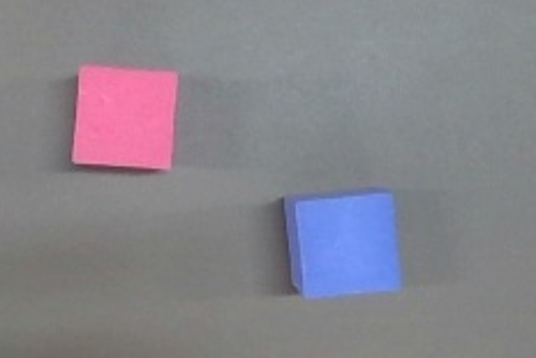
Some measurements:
### 3 cm of clearance, enough for the pink block at pixel (128, 105)?
Nope.

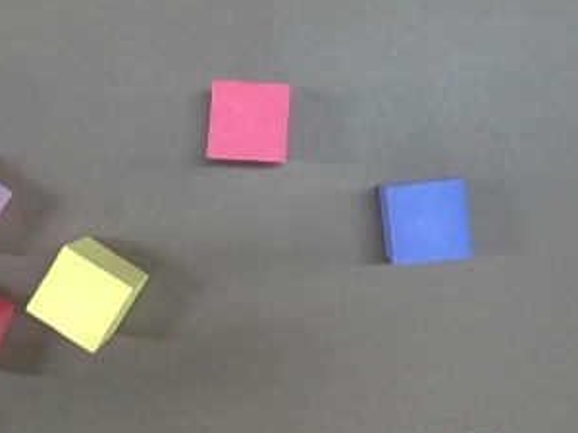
### 3.3 cm of clearance, enough for the yellow block at pixel (89, 289)?
Nope.

